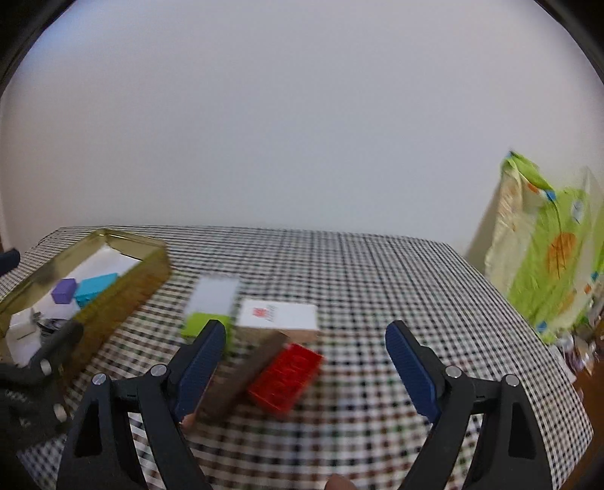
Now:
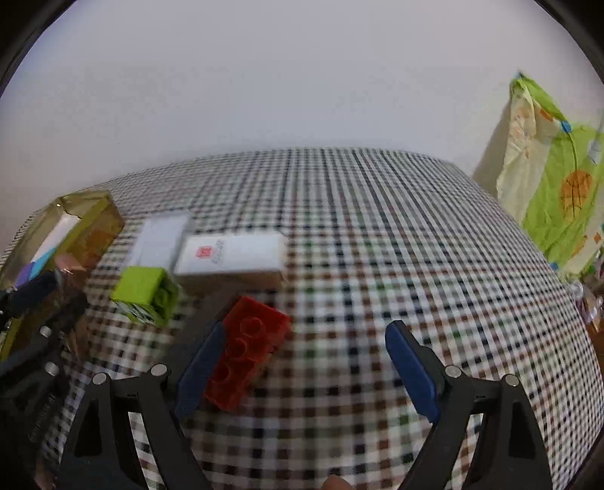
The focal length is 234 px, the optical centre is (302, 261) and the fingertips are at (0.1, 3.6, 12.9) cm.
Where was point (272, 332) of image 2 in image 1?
[311, 367]
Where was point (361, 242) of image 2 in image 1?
[369, 313]
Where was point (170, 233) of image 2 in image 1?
[225, 292]
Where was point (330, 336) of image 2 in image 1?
[348, 374]
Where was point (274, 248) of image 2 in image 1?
[312, 315]
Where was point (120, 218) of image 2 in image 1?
[169, 268]
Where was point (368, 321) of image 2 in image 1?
[374, 365]
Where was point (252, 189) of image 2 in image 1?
[285, 266]
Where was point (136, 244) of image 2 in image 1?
[193, 294]
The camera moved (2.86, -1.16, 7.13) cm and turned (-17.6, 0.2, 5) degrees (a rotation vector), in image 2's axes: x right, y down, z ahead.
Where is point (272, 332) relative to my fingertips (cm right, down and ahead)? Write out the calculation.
Match in image 1: (311, 367)
Lens distortion: too large to triangulate
Estimated depth ≈ 12.3 cm
Right of the camera ≈ -1.7 cm
Down from the camera ≈ 3.9 cm
Offset = (right, down, depth) − fingertips = (-1.7, 3.9, 12.3) − (0.1, 3.6, 12.9) = (-1.8, 0.3, -0.6) cm
Between the fingers? yes
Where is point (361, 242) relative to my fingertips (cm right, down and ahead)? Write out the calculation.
Match in image 1: (369, 313)
Lens distortion: small
Corrected for the turn = (369, 313) rotated by (17.6, -0.2, -5) degrees = (368, 234)
Disparity in y = 234 − 242 = -8 px, too small to triangulate
Estimated depth ≈ 20.4 cm
Right of the camera = (x − centre x) × depth ÷ focal length = (361 − 302) × 20.4 ÷ 234 = 5.1 cm
Down from the camera = (y − centre y) × depth ÷ focal length = (242 − 261) × 20.4 ÷ 234 = -1.7 cm
Offset = (right, down, depth) − fingertips = (5.1, -1.7, 20.4) − (0.1, 3.6, 12.9) = (5.0, -5.3, 7.5) cm
Between the fingers? no
